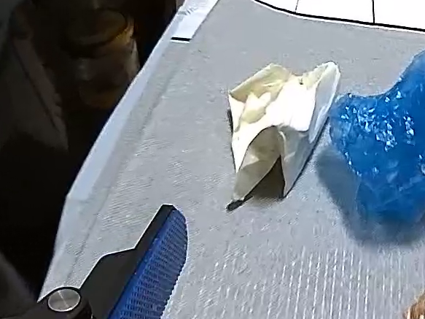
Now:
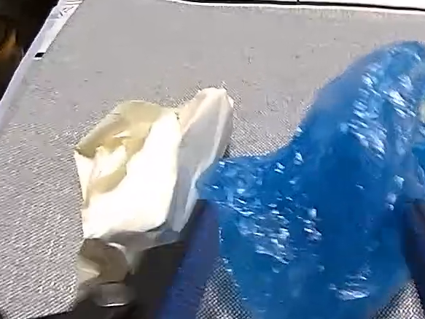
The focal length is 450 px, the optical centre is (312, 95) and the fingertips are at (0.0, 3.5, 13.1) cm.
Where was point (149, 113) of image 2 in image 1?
[283, 75]
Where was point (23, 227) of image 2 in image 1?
[186, 139]
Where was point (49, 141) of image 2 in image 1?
[201, 90]
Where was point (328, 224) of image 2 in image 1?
[418, 126]
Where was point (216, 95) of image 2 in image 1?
[333, 67]
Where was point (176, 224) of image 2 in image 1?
[310, 137]
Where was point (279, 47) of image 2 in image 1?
[362, 51]
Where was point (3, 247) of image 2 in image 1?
[171, 150]
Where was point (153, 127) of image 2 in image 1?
[284, 86]
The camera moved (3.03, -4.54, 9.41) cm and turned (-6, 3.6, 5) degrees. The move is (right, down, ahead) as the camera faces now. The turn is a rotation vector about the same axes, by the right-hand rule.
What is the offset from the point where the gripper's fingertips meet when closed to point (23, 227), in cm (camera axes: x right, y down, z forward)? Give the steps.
Match in image 1: (186, 139)
Lens distortion: too large to triangulate
Depth ≈ 14.9 cm
Right of the camera ≈ -11.7 cm
Down from the camera ≈ 5.4 cm
Offset = (right, down, depth) - fingertips = (-11.7, 5.4, 14.9) - (0.0, 3.5, 13.1) = (-11.7, 1.9, 1.8) cm
Between the fingers? no
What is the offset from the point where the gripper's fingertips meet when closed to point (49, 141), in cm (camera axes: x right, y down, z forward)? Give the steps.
Match in image 1: (201, 90)
Lens distortion: too large to triangulate
Depth ≈ 17.7 cm
Right of the camera ≈ -11.9 cm
Down from the camera ≈ 2.1 cm
Offset = (right, down, depth) - fingertips = (-11.9, 2.1, 17.7) - (0.0, 3.5, 13.1) = (-11.9, -1.4, 4.6) cm
Between the fingers? no
